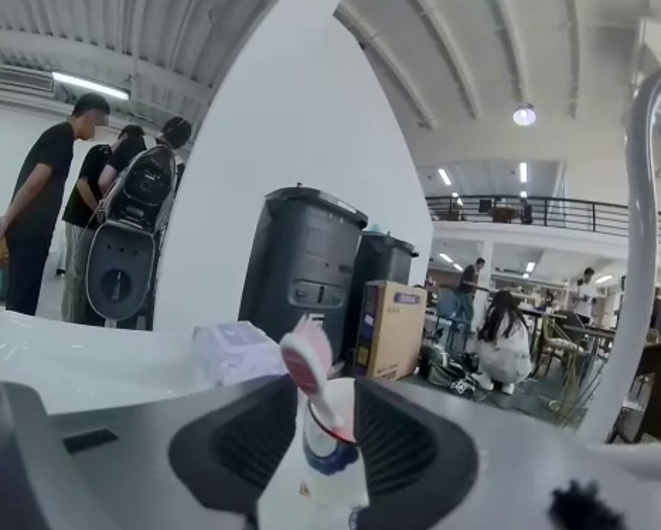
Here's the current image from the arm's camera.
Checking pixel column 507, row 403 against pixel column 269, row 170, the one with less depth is pixel column 269, row 170.
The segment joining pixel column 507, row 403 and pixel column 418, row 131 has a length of 7.45 m.
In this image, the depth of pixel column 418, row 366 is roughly 1.63 m.
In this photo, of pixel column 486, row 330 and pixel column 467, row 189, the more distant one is pixel column 467, row 189.
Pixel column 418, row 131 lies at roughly 6.05 m from the camera.
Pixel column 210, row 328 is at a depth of 0.27 m.
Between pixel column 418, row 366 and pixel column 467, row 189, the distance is 7.21 m.
